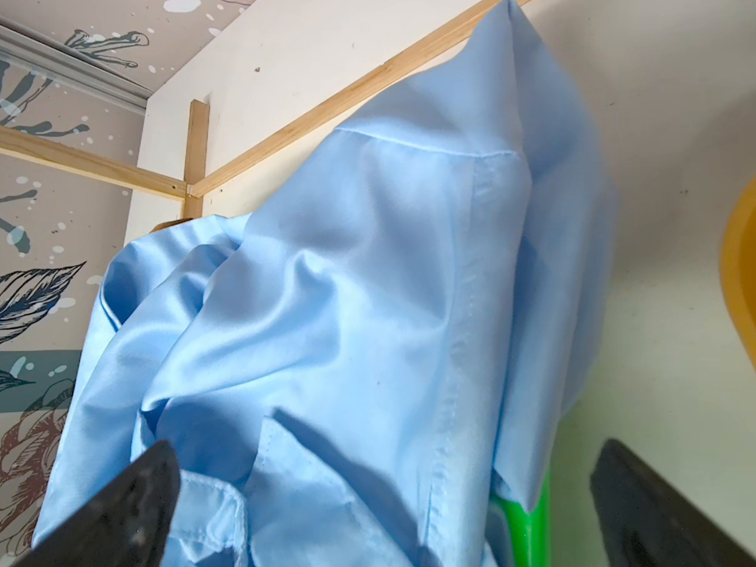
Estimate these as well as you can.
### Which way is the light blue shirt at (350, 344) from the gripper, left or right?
left

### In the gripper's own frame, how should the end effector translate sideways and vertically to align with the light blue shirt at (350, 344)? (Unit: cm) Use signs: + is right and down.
(-1.4, 2.8)

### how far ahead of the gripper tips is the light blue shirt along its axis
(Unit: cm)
6.7

